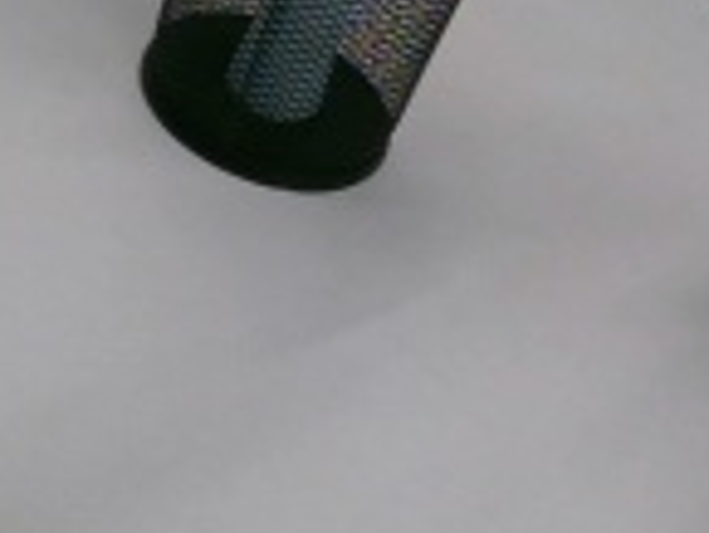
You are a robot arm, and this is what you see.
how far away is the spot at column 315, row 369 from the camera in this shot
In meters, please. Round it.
Close to 0.27 m.

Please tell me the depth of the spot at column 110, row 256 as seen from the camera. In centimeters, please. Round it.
Approximately 27 cm.

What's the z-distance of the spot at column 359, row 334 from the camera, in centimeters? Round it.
It's roughly 29 cm from the lens.

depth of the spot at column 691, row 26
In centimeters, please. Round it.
The depth is 53 cm.

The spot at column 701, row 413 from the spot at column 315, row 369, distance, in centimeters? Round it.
I get 12 cm.

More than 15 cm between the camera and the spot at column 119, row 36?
Yes.

